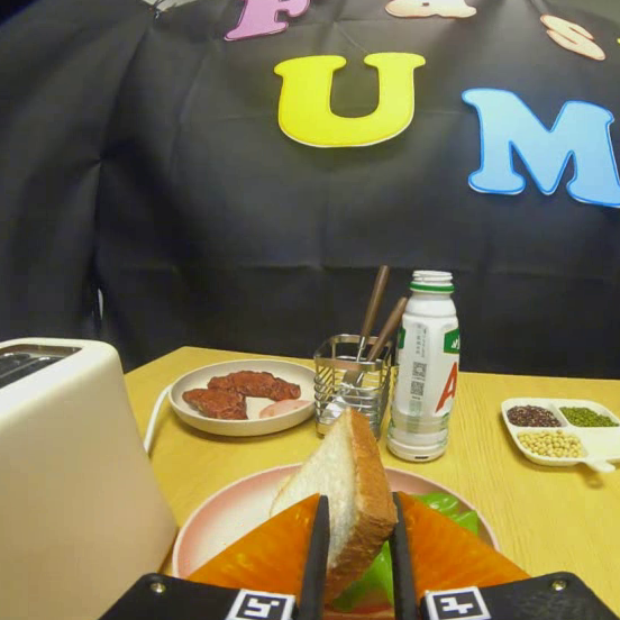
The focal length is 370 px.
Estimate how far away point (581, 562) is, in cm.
19.2
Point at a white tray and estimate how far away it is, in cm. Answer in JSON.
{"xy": [613, 446], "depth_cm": 33.6}
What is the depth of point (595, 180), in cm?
56.2
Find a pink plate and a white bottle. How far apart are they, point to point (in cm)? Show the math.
Pink plate: pixel (229, 504), depth ≈ 23.1 cm
White bottle: pixel (428, 339), depth ≈ 32.2 cm
Difference in the image plane ≈ 20.6 cm
Depth difference = 32.2 - 23.1 = 9.1 cm
Total distance = √(difference in the image plane² + depth difference²) = √(20.6² + 9.1²) = 22.5 cm
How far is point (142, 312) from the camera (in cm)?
73.5
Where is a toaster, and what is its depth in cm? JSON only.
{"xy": [69, 504], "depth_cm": 11.0}
